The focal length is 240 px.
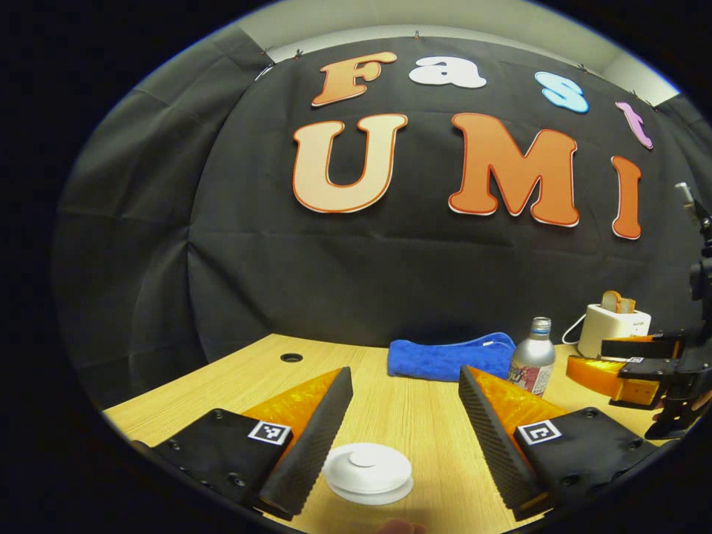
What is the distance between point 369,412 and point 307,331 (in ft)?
1.241

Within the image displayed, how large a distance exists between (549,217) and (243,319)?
2.962 ft

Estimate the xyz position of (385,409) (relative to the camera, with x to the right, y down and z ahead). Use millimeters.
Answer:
(36, 266, 323)

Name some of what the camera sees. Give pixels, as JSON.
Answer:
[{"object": "teacup lid", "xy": [368, 469]}]

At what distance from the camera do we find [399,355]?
1.651ft

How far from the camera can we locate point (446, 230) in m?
0.510

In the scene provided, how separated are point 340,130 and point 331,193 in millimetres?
210

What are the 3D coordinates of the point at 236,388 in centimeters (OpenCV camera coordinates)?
(-23.9, 24.9, 35.0)

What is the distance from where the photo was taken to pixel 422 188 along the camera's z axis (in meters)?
0.512

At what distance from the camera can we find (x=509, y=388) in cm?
9.0

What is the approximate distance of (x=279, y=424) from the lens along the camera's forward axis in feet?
0.255

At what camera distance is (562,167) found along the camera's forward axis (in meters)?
0.370

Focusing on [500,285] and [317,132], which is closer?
[500,285]

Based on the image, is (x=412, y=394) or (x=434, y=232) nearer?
(x=412, y=394)

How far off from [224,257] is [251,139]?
1.382ft

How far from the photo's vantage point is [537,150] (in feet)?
1.269

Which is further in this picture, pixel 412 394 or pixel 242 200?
pixel 242 200

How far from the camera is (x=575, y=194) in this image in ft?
1.236
